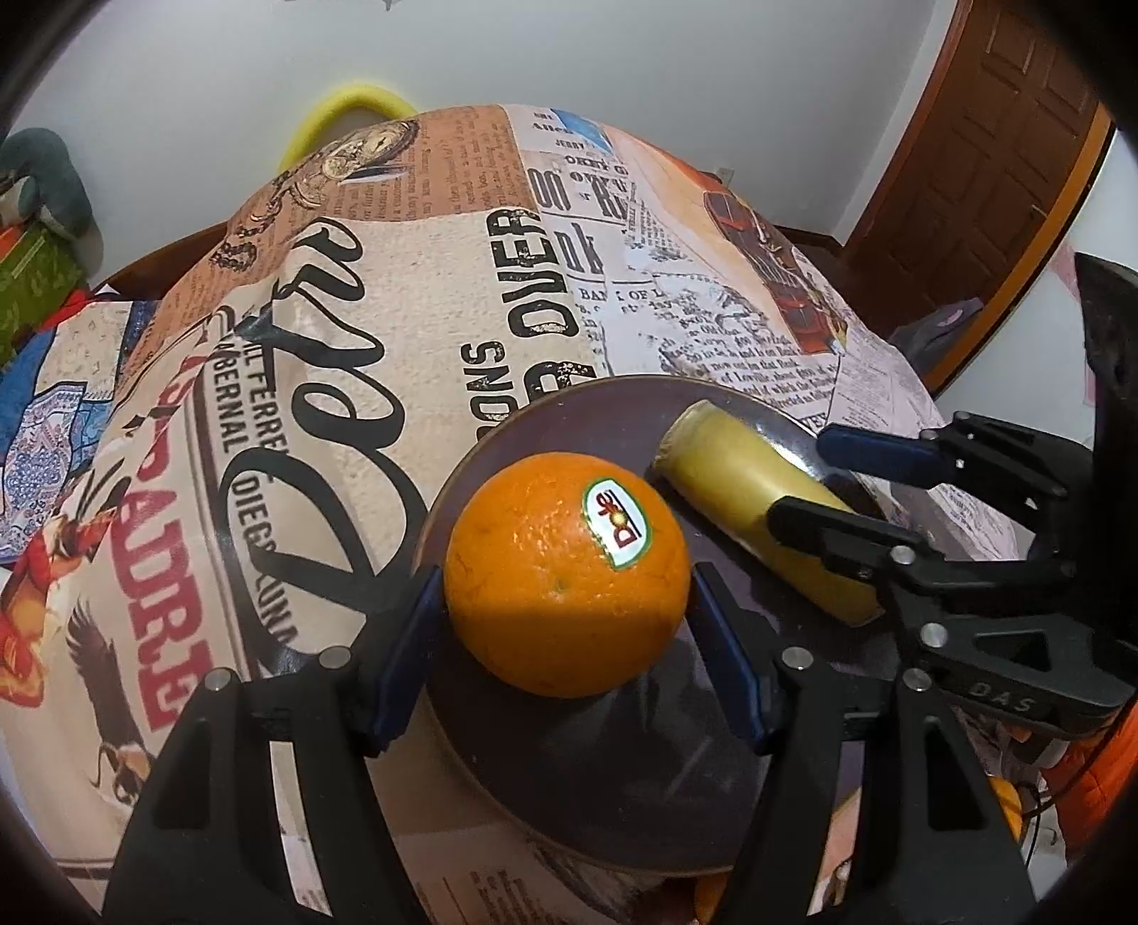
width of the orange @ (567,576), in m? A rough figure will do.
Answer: 0.06 metres
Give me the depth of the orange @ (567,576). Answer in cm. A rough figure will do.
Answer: 9 centimetres
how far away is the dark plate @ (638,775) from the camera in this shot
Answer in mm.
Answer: 107 millimetres
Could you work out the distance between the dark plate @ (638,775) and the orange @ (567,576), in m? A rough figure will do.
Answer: 0.08 metres
